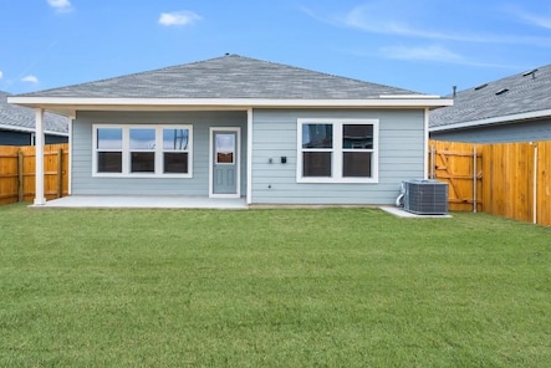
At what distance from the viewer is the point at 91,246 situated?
6.36 meters

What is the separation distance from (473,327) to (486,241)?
4105 mm

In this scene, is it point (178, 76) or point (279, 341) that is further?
point (178, 76)

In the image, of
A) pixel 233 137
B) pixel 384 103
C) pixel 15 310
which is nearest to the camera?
pixel 15 310

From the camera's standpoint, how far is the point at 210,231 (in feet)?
25.2

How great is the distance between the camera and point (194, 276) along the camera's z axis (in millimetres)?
4885

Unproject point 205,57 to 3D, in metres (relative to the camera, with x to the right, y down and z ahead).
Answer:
(-2.51, -4.53, 15.30)

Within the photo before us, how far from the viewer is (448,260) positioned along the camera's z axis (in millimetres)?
6042

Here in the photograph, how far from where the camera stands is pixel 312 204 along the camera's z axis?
447 inches

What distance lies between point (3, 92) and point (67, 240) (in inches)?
742

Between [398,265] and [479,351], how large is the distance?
93.7 inches

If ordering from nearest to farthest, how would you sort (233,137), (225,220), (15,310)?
(15,310), (225,220), (233,137)

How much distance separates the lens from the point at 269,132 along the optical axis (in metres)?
11.2

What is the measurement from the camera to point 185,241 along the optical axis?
6785 mm

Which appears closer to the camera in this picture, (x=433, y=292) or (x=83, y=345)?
(x=83, y=345)

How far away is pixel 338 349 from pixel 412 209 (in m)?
7.73

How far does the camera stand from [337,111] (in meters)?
11.2

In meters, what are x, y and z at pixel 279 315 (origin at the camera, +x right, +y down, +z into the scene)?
(0.02, 1.11, 3.82)

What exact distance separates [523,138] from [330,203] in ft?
23.2

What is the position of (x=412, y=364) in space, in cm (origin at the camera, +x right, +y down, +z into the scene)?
(88, 117, 302)

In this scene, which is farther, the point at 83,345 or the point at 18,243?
the point at 18,243

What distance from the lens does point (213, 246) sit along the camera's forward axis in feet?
21.2

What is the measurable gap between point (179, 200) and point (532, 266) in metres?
8.45
